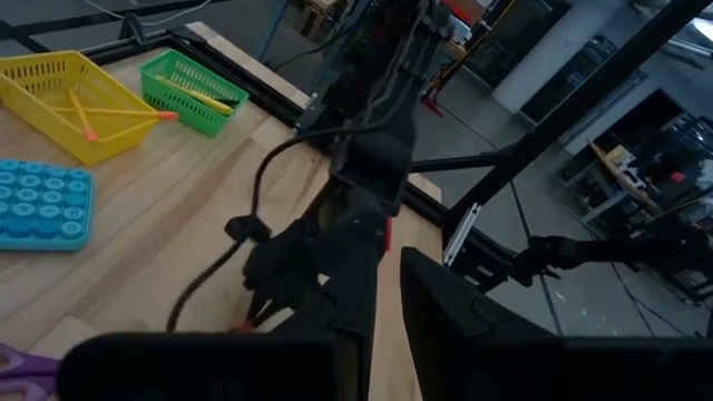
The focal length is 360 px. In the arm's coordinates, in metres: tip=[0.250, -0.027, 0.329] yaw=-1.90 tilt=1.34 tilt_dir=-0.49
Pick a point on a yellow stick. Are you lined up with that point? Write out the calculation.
Yellow stick: pixel (90, 133)
Where the gripper would land if lowered straight down: below the picture
Gap right in the picture ~ -0.207 m
Gap up in the picture ~ 0.297 m
Picture right, in the arm's axes = (cos(yaw), sin(yaw)) = (cos(-1.90), sin(-1.90)) = (-0.323, -0.946)
Picture up, in the arm's axes = (-sin(yaw), cos(yaw)) = (0.946, -0.323)
Move = gap right * picture right + gap up * picture up = -0.207 * (-0.323, -0.946) + 0.297 * (0.946, -0.323) = (0.348, 0.100) m
Target = tip + move = (0.250, -0.027) + (0.348, 0.100) = (0.598, 0.073) m
Distance to move = sqrt(0.348**2 + 0.100**2) = 0.362 m
Lined up (within 0.02 m)? 0.362 >= 0.02, so no
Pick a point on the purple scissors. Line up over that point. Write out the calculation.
Purple scissors: pixel (28, 372)
Where the gripper would land if lowered straight down: below the picture
Gap right in the picture ~ -0.118 m
Gap up in the picture ~ 0.078 m
Picture right, in the arm's axes = (cos(yaw), sin(yaw)) = (cos(-1.90), sin(-1.90)) = (-0.323, -0.946)
Picture up, in the arm's axes = (-sin(yaw), cos(yaw)) = (0.946, -0.323)
Move = gap right * picture right + gap up * picture up = -0.118 * (-0.323, -0.946) + 0.078 * (0.946, -0.323) = (0.112, 0.086) m
Target = tip + move = (0.250, -0.027) + (0.112, 0.086) = (0.362, 0.059) m
Distance to move = sqrt(0.112**2 + 0.086**2) = 0.141 m
Lined up already (within 0.02 m)? 0.141 >= 0.02, so no
